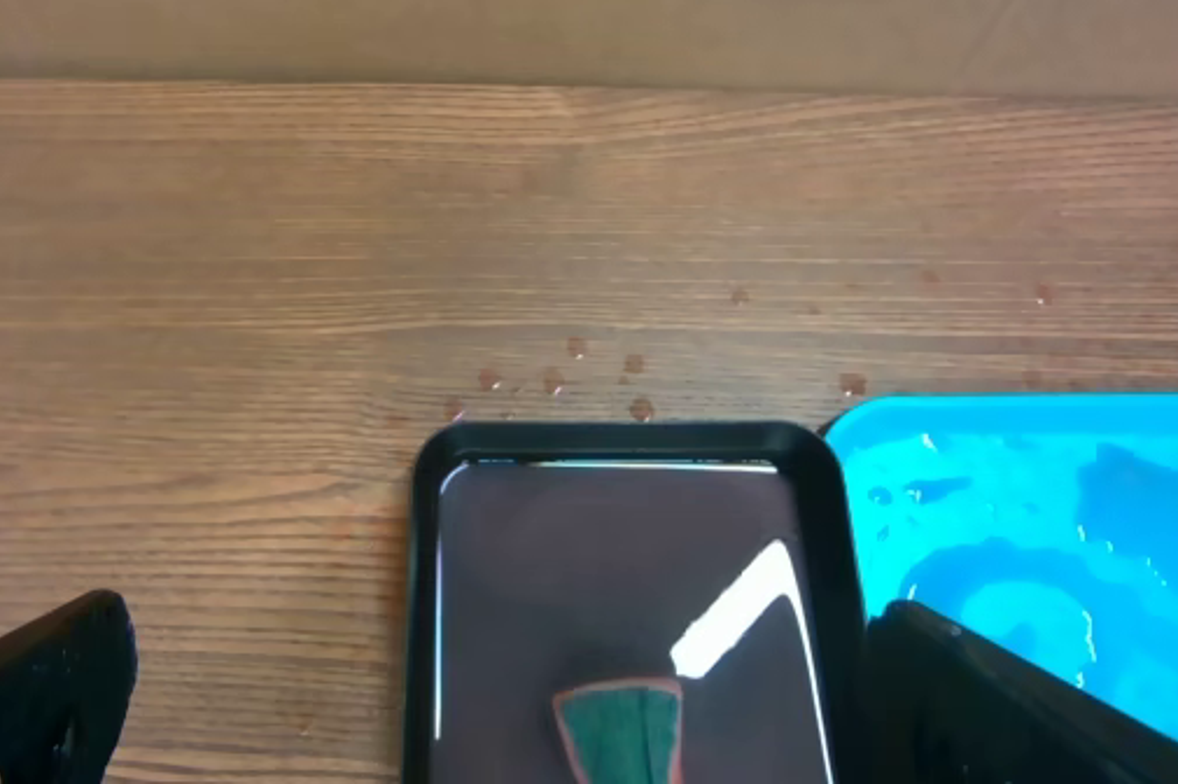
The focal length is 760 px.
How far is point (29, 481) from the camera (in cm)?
38.0
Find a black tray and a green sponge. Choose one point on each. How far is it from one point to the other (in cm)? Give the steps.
Black tray: pixel (500, 526), depth ~ 36.0 cm
Green sponge: pixel (621, 733), depth ~ 29.9 cm
Difference across the image ~ 8.5 cm
Depth difference = 36.0 - 29.9 = 6.1 cm
Distance = sqrt(difference across the image**2 + depth difference**2) = sqrt(8.5**2 + 6.1**2) = 10.5 cm
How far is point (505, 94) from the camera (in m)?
0.47
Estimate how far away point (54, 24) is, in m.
0.46
